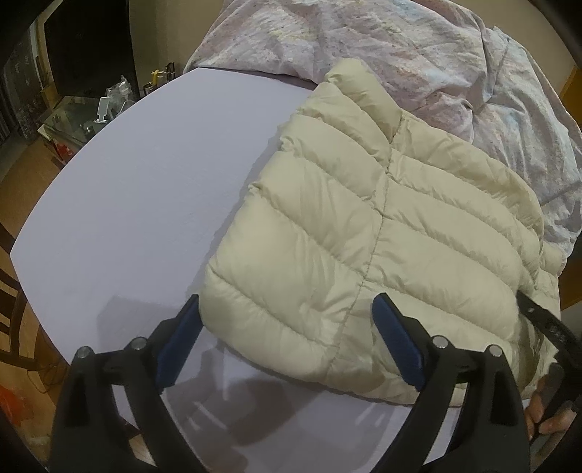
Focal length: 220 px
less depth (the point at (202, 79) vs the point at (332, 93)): the point at (332, 93)
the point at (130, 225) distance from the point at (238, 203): 4.2 inches
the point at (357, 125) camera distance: 6.2 inches
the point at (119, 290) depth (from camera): 5.6 inches
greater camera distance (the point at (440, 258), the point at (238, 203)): the point at (238, 203)
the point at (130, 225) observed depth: 6.6 inches
